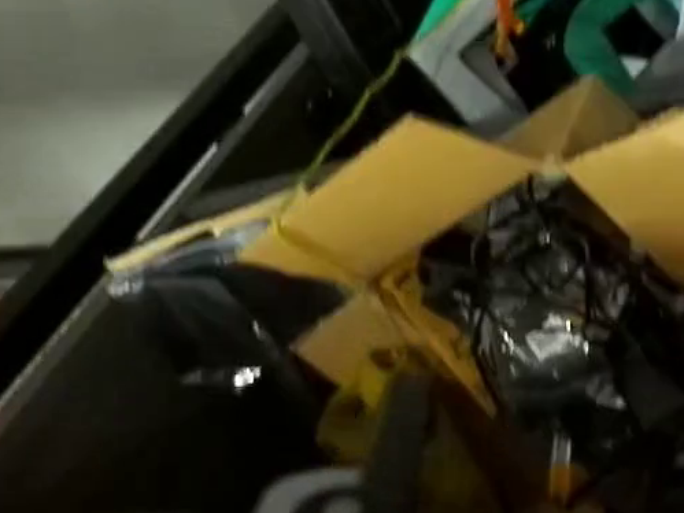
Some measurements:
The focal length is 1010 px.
**Question:** Which is the more distant of point [617, 181] and point [32, 118]?
[A] point [32, 118]
[B] point [617, 181]
**Answer:** [A]

**Question:** Find the distance between point [400, 440] and the camera.
[A] 291mm
[B] 28mm
[C] 61mm
[D] 133mm
**Answer:** [D]

**Question:** Depth check: is point [193, 383] in front of point [492, 185] from the camera's point of view?
[A] No
[B] Yes
**Answer:** [A]

**Question:** For this image, determine the depth of point [614, 166].
[A] 1896mm
[B] 1000mm
[C] 527mm
**Answer:** [C]

**Question:** If you measured straight from point [193, 383] to point [614, 166] with a ruler, what would you get?
[A] 472mm
[B] 297mm
**Answer:** [A]

